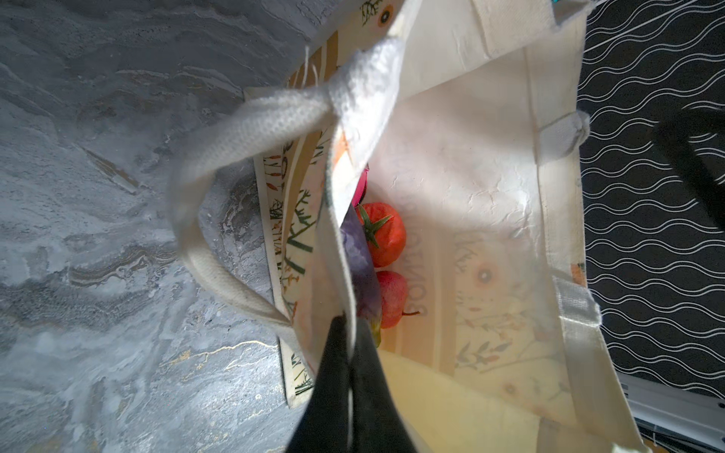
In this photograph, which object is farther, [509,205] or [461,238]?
[461,238]

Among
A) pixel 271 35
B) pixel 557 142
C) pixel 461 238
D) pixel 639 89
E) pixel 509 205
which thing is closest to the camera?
pixel 557 142

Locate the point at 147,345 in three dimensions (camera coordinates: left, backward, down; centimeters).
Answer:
(19.8, -23.9, 11.7)

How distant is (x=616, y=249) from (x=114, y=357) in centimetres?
89.7

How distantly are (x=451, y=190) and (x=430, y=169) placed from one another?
0.031 meters

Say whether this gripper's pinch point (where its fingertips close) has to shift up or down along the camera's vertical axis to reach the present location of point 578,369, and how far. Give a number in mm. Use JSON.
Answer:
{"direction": "down", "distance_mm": 53}

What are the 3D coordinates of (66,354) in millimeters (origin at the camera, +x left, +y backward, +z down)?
(241, -210, 111)

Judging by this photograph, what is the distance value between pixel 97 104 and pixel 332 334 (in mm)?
305

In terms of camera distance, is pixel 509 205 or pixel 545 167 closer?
pixel 545 167

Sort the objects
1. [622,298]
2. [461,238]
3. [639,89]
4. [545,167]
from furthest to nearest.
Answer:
1. [622,298]
2. [639,89]
3. [461,238]
4. [545,167]

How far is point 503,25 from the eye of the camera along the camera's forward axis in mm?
135

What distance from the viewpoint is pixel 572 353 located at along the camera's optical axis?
0.615ft

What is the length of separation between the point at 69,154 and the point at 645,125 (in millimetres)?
919

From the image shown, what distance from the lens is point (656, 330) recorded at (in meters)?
0.552

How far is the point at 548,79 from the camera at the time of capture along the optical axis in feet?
0.559

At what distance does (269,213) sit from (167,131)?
0.128 metres

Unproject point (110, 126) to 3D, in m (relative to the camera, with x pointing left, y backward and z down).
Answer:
(0.231, -0.237, -0.076)

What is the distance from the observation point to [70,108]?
0.224m

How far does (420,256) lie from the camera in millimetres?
308

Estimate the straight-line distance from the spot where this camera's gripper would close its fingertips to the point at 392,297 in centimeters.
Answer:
19.6

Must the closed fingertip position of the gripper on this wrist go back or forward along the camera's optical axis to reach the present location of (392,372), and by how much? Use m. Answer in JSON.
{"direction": "forward", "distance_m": 0.144}

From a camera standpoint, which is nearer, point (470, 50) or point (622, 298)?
point (470, 50)

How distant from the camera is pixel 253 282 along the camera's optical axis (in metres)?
0.296

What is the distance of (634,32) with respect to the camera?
523 millimetres

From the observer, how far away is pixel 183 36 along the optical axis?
278 mm

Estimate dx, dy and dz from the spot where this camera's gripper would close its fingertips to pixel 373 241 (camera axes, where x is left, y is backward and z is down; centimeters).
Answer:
(-1.9, -18.2, -2.3)

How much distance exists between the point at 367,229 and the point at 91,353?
266 mm
